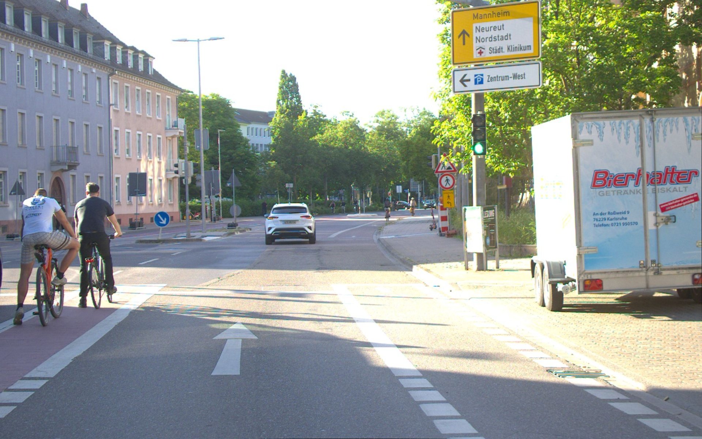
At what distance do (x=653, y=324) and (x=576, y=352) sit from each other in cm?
258

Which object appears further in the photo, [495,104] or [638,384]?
[495,104]

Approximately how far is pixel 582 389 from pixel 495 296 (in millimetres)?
9546

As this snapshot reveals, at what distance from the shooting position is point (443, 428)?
875 cm

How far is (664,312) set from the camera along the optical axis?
16.6 meters

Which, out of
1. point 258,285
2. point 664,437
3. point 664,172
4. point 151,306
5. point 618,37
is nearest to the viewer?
point 664,437

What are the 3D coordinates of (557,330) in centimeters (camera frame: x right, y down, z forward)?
(252, 139, 1513)

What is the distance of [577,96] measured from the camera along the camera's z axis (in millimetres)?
28993

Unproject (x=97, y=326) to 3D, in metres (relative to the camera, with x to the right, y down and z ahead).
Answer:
(-3.17, 1.40, 15.86)

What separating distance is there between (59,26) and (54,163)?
929cm

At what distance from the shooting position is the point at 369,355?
1292cm

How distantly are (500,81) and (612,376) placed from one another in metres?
13.3

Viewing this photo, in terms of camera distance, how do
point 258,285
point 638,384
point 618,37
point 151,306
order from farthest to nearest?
point 618,37 → point 258,285 → point 151,306 → point 638,384

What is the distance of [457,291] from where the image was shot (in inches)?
862

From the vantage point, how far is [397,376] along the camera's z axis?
11387mm

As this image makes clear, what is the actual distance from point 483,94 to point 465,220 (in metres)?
20.7

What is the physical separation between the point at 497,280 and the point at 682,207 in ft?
25.5

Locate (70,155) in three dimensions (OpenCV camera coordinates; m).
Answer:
(-17.50, -3.71, 78.75)

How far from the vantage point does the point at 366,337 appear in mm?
14512

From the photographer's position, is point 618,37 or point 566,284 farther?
point 618,37

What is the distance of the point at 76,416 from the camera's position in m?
9.04

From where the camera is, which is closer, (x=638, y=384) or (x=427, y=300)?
(x=638, y=384)

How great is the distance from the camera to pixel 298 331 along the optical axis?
50.3 ft
